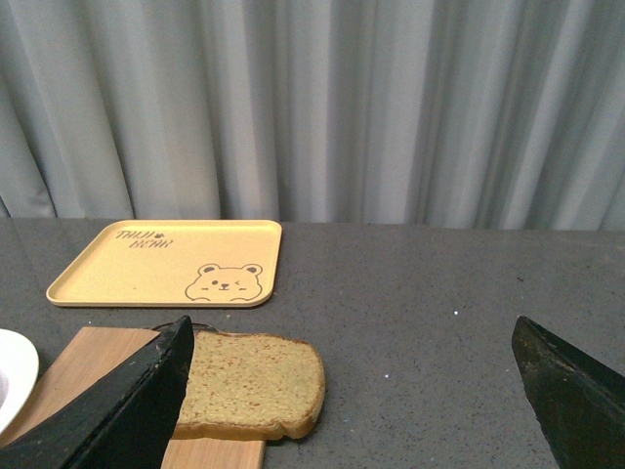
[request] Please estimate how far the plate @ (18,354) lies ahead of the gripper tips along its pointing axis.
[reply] That'd be 212 mm.
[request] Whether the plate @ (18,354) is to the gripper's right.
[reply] No
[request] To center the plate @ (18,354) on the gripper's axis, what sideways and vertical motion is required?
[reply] You'd move 317 mm left and 236 mm down.
